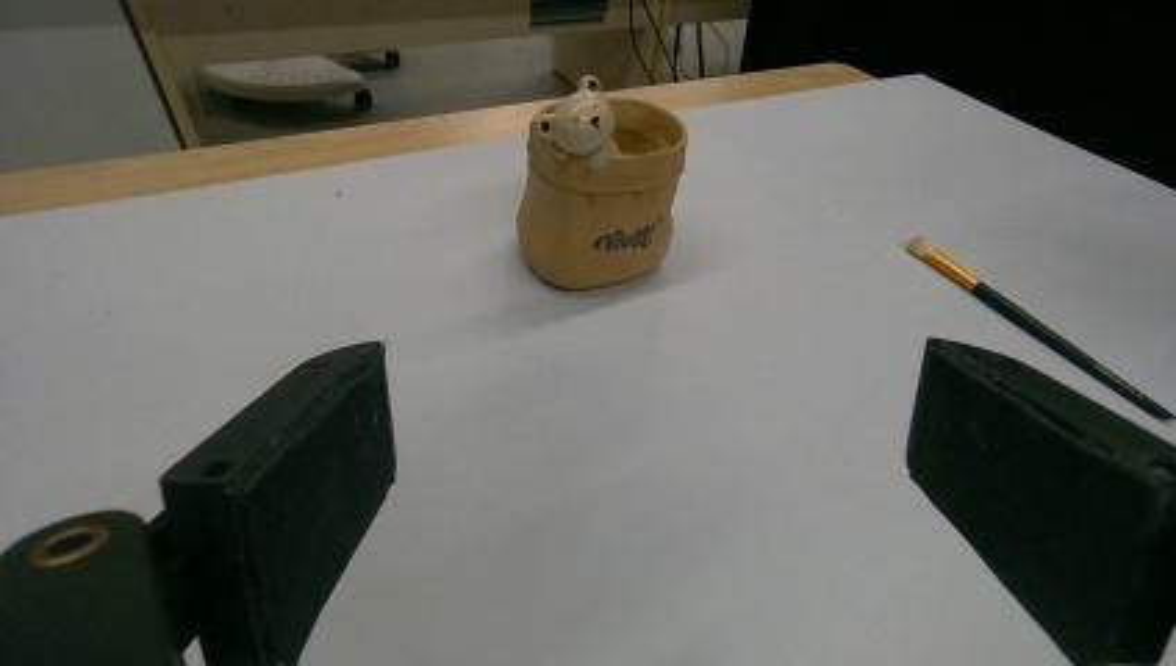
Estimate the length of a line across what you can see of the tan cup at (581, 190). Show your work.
True size: about 7.2 cm
Endpoints: (527, 182), (670, 204)
Size in pixels = sqrt((670 - 527)^2 + (204 - 182)^2) = 145 px
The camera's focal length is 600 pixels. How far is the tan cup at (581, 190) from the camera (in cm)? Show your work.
Distance = focal length * true size / size in pixels = 600 * 7.2 / 145 = 29.8 cm
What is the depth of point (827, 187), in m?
0.430
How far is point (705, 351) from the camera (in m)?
0.297
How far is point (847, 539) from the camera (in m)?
0.228
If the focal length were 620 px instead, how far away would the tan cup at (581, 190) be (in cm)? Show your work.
Distance = focal length * true size / size in pixels = 620 * 7.2 / 145 = 30.8 cm
